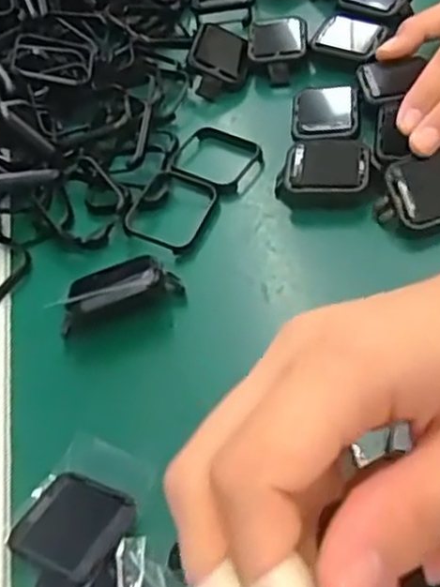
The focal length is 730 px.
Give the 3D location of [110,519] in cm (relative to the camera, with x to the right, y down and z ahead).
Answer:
(-3.8, 7.9, 29.0)

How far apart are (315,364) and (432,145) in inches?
7.71

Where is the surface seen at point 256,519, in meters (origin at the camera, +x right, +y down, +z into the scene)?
(0.009, 0.048, 0.170)

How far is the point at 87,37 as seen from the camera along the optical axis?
43.8 cm

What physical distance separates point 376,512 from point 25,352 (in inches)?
8.54

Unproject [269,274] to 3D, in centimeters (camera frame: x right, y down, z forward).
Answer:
(2.5, -1.0, 35.7)

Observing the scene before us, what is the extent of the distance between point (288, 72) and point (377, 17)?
6.9 centimetres

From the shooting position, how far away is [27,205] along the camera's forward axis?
38.5 centimetres

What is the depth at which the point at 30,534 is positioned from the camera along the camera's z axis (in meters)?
0.293

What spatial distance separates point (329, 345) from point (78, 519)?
0.515 ft

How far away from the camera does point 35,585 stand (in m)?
0.283

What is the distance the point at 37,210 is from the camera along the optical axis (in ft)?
1.243

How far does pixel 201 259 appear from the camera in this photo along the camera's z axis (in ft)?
1.198

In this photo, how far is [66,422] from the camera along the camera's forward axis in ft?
1.058

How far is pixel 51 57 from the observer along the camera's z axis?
41.8cm

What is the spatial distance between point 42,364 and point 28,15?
0.733ft

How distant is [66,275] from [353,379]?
0.754ft

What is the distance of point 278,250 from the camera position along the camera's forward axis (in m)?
0.363
